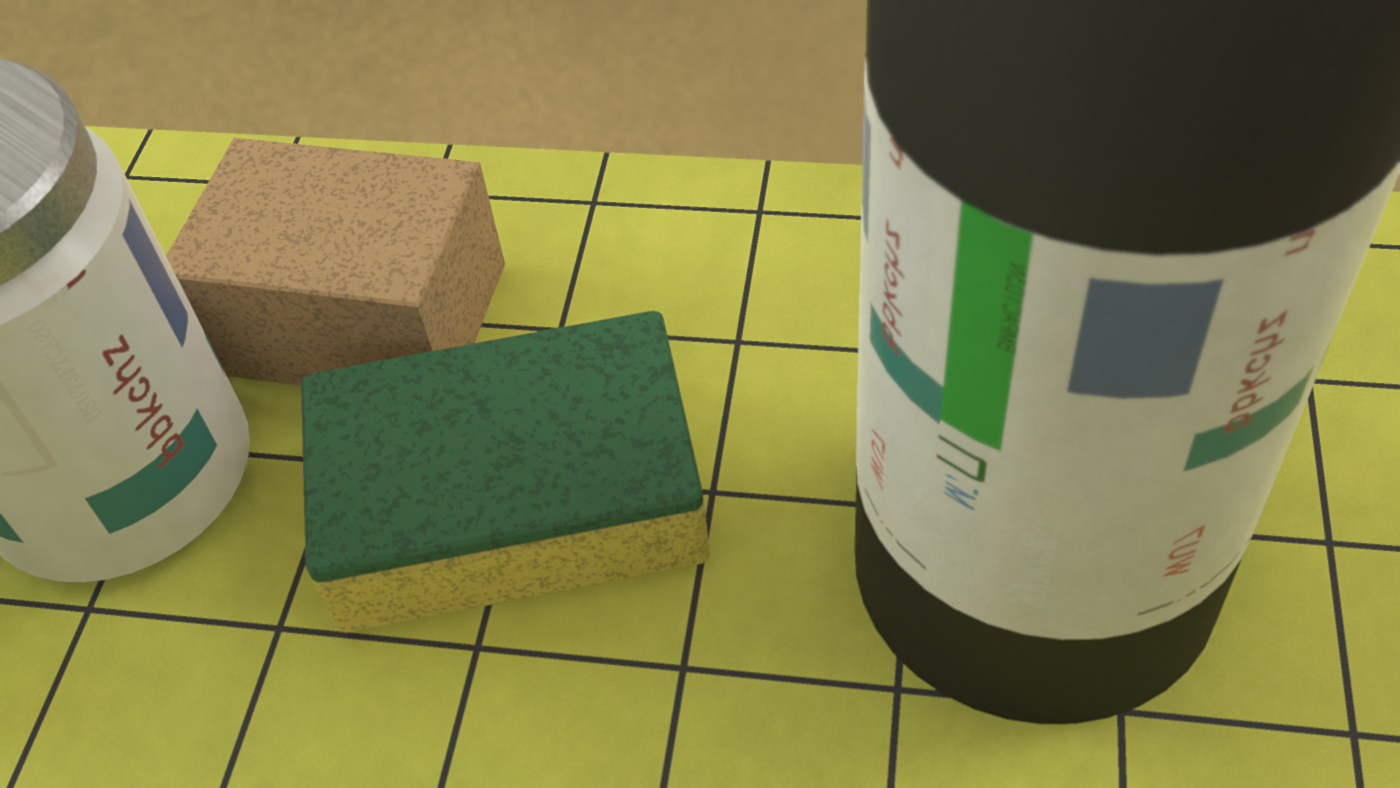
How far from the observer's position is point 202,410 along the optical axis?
369mm

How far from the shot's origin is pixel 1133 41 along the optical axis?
0.631ft

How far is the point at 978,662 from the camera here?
0.329 metres

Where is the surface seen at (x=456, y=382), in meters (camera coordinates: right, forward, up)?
(-0.061, 0.377, 0.003)

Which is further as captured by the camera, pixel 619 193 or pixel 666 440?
pixel 619 193

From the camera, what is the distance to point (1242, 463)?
0.272m

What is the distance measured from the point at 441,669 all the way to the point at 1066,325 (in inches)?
7.44

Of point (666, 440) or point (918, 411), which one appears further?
point (666, 440)

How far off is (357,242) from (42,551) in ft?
0.354

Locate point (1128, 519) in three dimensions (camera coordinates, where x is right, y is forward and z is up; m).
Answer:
(0.078, 0.276, -0.023)

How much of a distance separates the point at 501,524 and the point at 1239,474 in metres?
0.163

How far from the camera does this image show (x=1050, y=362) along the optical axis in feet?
0.804

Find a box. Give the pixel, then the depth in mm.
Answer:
(336, 257), 390 mm

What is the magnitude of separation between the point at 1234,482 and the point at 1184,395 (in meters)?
0.038

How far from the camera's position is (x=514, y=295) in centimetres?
43.5

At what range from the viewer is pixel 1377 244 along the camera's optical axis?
424mm

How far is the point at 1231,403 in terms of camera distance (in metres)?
0.253
